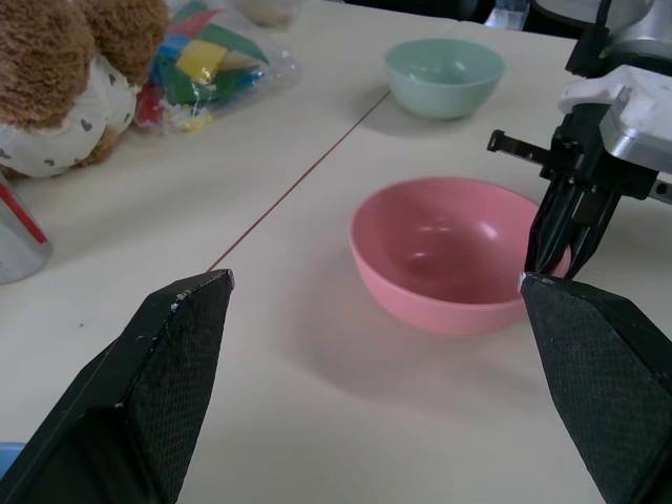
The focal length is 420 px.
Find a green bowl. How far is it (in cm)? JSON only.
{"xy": [460, 68], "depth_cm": 46.2}
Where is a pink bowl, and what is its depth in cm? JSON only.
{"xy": [439, 242], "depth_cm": 29.7}
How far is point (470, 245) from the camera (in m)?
0.294
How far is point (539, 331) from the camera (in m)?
0.094
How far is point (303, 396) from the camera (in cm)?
23.4
